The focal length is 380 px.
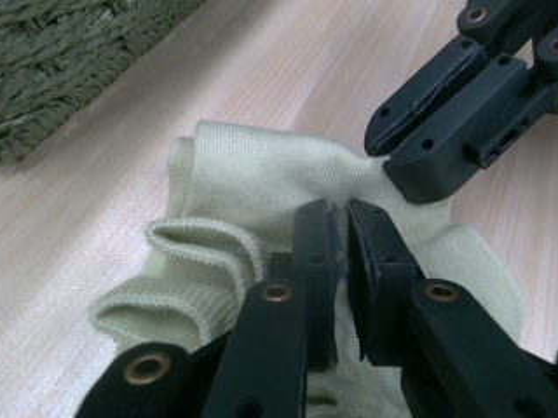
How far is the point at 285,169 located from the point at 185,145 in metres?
0.028

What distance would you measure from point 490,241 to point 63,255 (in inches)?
5.41

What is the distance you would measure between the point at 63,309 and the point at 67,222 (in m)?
0.025

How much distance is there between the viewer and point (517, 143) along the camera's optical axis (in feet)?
0.530

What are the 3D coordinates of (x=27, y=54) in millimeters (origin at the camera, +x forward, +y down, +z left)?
(101, -40, 65)

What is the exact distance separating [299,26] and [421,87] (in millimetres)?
93

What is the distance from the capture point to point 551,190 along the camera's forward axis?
5.95 inches

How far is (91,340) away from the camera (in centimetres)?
9.4

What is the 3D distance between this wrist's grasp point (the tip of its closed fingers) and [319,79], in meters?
0.076

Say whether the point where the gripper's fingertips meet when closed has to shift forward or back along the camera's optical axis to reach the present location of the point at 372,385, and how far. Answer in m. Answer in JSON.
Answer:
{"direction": "back", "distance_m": 0.021}

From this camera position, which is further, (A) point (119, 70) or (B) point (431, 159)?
(A) point (119, 70)

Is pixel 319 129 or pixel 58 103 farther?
pixel 319 129

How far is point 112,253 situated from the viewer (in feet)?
0.350

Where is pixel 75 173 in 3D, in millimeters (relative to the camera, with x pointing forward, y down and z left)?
(116, -11, 60)

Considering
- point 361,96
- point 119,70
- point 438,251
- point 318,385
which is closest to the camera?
point 318,385

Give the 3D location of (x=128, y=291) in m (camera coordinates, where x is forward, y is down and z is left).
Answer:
(0.090, 0.019, 0.035)

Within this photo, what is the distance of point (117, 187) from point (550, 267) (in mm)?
151

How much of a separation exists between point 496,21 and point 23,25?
0.398 feet

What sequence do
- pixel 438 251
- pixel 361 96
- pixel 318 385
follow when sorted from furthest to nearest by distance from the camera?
pixel 361 96, pixel 438 251, pixel 318 385

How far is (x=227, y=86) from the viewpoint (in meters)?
0.145

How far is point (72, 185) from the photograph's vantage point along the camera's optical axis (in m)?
0.114

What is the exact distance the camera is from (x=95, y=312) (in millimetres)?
92

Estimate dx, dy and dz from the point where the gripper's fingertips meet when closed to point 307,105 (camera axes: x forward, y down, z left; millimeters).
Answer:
(35, -48, 5)

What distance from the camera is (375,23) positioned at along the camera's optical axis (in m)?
0.184

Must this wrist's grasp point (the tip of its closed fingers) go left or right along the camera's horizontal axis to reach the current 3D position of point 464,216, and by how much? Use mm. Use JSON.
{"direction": "right", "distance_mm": 52}

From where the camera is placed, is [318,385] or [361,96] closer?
[318,385]

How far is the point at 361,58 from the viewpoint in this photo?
0.553ft
